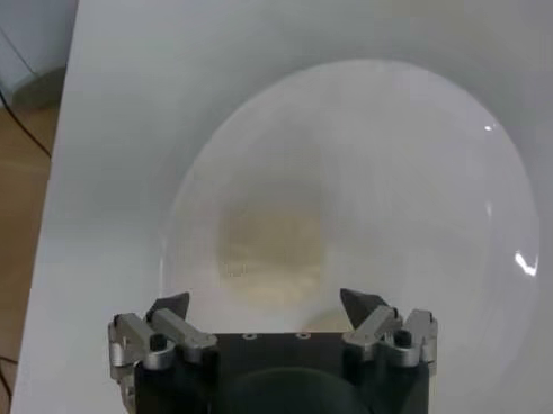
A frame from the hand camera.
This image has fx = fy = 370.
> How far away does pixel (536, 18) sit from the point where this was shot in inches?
about 12.9 inches
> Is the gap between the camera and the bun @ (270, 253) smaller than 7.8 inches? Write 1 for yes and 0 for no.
0
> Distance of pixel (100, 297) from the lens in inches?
about 10.1 inches
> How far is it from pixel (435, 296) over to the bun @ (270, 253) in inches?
about 5.9 inches
